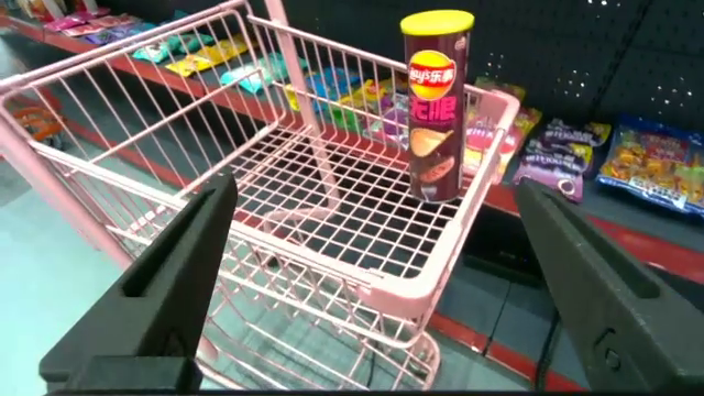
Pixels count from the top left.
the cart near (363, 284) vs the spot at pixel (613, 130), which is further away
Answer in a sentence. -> Of the cart near (363, 284) and the spot at pixel (613, 130), the camera is farther from the spot at pixel (613, 130).
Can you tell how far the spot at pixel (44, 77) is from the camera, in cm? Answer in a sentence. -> Looking through the camera, the spot at pixel (44, 77) is about 36.0 centimeters away.
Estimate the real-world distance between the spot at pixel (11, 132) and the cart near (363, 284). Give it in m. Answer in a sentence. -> The segment joining the spot at pixel (11, 132) and the cart near (363, 284) has a length of 0.321 meters.
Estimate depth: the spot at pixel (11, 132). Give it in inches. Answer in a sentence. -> The spot at pixel (11, 132) sits 11.6 inches from the camera.
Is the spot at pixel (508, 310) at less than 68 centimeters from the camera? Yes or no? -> No.
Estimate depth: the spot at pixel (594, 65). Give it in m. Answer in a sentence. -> The z-distance from the camera to the spot at pixel (594, 65) is 0.672 meters.
